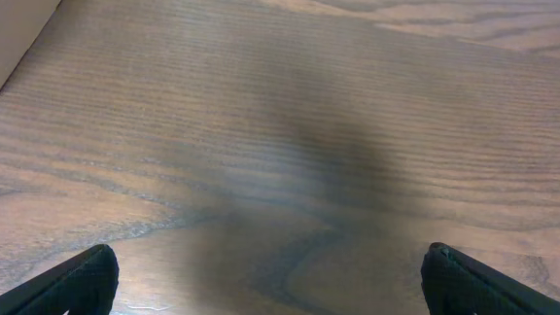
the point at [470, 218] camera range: 21.5cm
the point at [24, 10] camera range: 20.4cm
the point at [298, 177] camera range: 20.8cm
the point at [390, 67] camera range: 25.6cm
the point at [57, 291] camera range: 6.8cm
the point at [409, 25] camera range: 27.8cm
